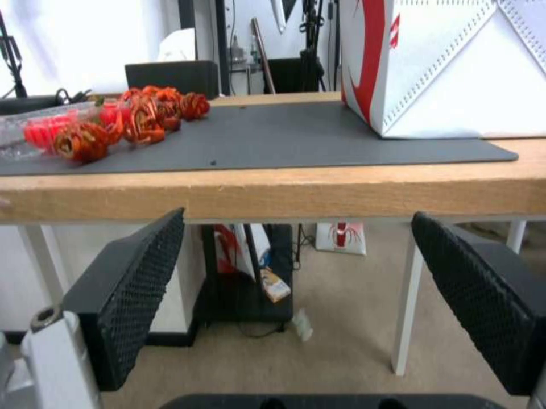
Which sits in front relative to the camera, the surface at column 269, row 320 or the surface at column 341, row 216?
the surface at column 341, row 216
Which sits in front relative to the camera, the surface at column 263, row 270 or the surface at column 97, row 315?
the surface at column 97, row 315
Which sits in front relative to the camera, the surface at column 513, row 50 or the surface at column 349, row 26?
the surface at column 513, row 50
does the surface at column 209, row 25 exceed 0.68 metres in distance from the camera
yes
